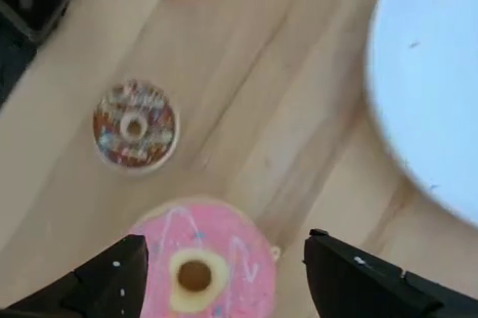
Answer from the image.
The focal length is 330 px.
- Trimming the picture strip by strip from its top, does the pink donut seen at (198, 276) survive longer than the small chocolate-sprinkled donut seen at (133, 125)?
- yes
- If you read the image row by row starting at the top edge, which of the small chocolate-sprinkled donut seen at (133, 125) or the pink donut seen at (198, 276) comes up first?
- the small chocolate-sprinkled donut
